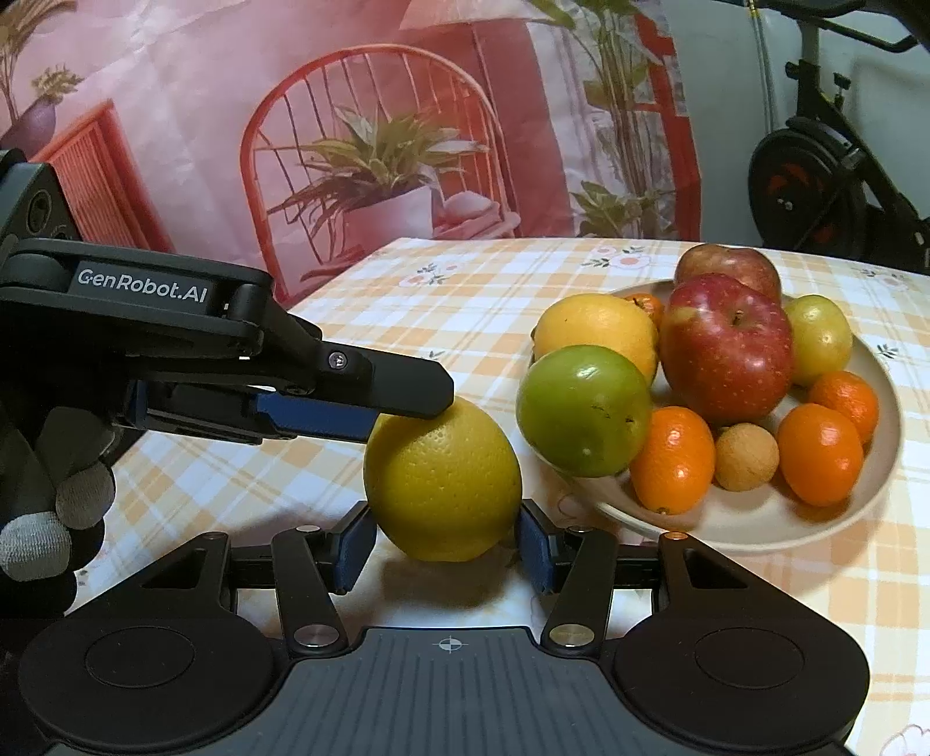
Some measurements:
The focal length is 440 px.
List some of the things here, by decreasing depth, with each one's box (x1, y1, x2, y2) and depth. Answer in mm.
1. small orange fruit: [624, 293, 664, 329]; 220 mm
2. red apple: [674, 244, 781, 304]; 175 mm
3. red apple: [659, 273, 793, 425]; 138 mm
4. small orange fruit: [629, 406, 716, 515]; 137 mm
5. small brown round fruit: [715, 423, 779, 492]; 133 mm
6. green round fruit: [516, 345, 652, 477]; 132 mm
7. white round plate: [569, 280, 903, 554]; 130 mm

